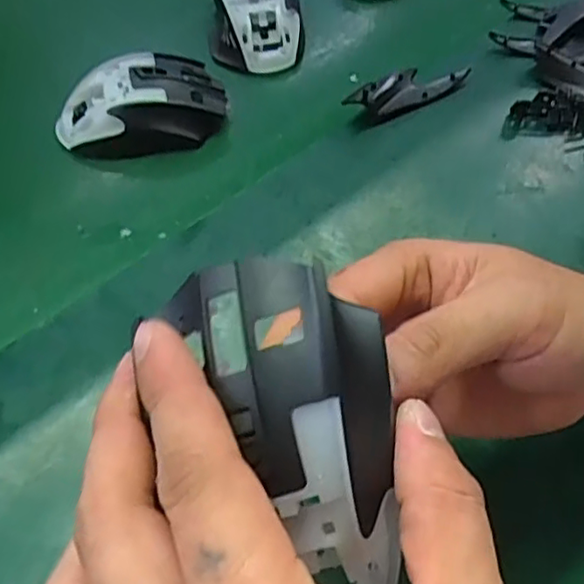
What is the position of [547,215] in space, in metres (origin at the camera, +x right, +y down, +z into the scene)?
(0.164, -0.049, 0.409)

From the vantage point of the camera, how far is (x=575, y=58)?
0.47 m

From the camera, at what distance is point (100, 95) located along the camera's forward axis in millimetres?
433

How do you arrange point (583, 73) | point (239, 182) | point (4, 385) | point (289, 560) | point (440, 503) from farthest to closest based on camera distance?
point (583, 73) → point (239, 182) → point (4, 385) → point (440, 503) → point (289, 560)

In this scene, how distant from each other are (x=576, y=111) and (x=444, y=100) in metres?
0.09

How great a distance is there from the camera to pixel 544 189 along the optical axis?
0.42m

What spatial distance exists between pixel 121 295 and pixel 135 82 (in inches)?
6.07

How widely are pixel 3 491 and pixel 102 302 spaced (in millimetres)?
111

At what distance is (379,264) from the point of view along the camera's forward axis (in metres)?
0.23

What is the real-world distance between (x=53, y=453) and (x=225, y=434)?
19.5cm

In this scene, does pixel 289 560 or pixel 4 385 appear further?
pixel 4 385

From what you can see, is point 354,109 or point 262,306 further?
point 354,109

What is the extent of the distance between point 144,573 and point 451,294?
14.0 centimetres

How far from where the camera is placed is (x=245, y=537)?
0.14m

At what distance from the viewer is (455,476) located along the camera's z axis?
6.89 inches

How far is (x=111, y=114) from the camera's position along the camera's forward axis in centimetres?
42.5

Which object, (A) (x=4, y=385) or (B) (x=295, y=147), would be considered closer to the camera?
(A) (x=4, y=385)

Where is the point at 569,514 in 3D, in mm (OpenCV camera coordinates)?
(133, 107, 305)

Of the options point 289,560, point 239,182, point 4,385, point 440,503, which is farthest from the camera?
point 239,182

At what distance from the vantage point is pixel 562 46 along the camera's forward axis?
0.48 metres

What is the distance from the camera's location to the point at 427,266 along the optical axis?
0.778 ft

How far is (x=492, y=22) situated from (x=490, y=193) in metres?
0.21

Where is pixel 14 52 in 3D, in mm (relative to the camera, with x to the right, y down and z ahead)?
(-329, -285, 779)
